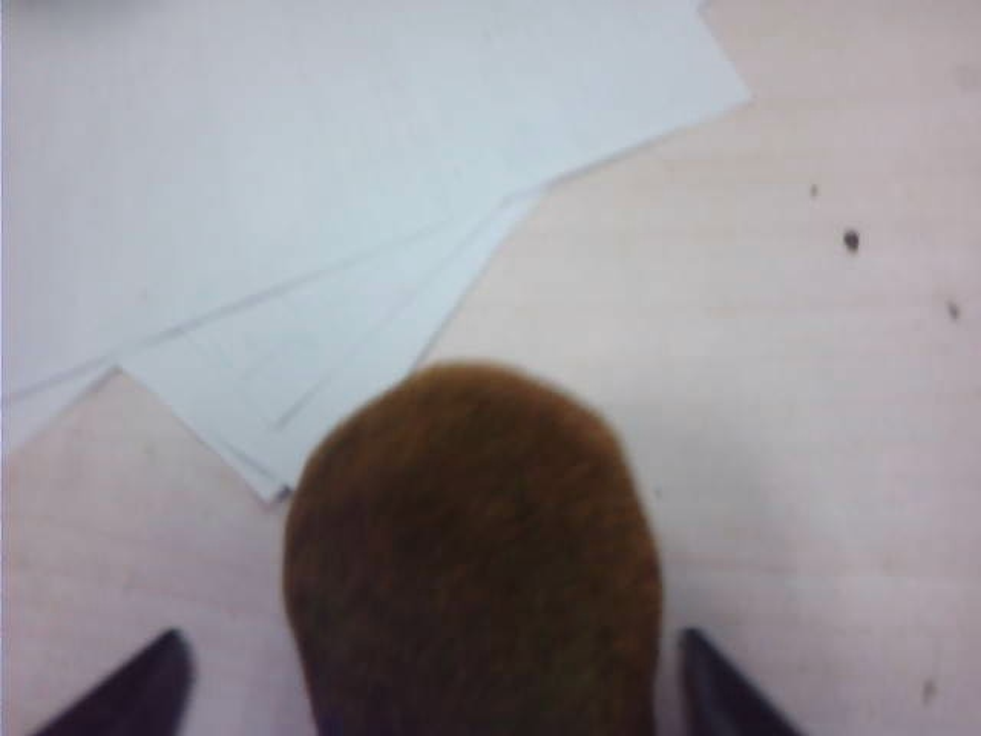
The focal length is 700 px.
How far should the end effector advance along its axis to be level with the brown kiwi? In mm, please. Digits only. 16
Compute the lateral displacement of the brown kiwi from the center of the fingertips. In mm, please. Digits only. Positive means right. 4
